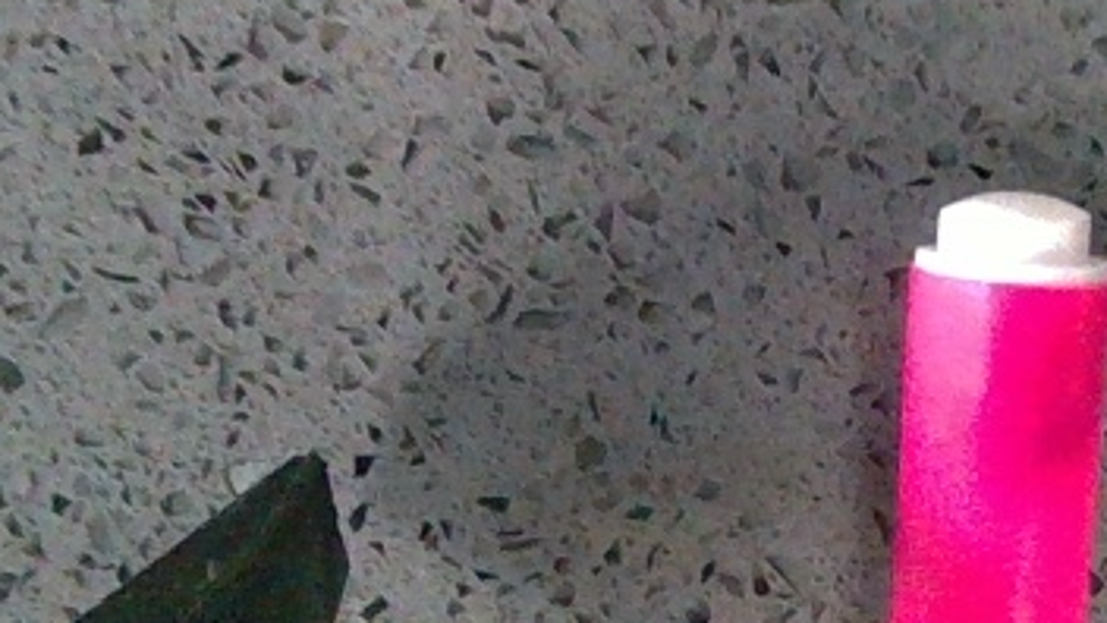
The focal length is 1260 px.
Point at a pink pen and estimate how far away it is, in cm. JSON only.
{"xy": [1011, 297], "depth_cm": 9.0}
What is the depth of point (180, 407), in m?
0.11
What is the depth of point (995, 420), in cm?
9.1
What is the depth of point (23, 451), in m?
0.11
